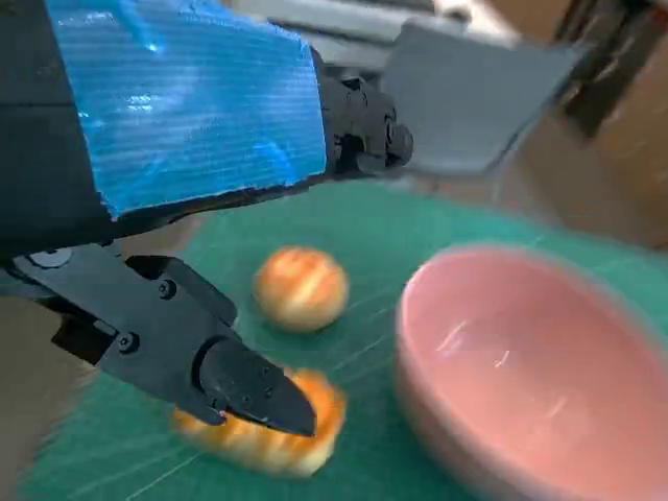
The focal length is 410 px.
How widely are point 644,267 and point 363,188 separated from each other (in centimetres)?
35.7

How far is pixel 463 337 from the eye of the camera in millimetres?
351

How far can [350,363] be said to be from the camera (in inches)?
13.28

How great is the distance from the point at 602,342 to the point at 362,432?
195mm

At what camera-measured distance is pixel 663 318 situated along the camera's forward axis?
43.6cm

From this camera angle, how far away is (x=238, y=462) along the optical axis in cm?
26.6

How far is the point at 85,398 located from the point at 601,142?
9.154 ft

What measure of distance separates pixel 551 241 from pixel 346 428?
361 mm

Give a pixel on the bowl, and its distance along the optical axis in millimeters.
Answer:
(531, 364), 340 millimeters

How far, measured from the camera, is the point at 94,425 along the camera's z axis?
0.890 feet

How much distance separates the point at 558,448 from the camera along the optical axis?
290mm

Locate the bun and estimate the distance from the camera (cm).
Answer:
(301,288), 33.0 cm

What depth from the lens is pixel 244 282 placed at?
1.248 ft

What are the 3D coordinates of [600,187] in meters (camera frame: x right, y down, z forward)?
(1.302, -0.320, 1.970)

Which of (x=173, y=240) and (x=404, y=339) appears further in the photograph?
(x=173, y=240)

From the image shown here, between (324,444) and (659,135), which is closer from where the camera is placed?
(324,444)

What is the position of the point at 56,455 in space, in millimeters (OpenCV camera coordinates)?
(-174, 128, 255)

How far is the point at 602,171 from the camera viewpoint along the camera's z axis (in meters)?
2.103

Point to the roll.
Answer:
(266, 434)

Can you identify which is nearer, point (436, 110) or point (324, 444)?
point (324, 444)
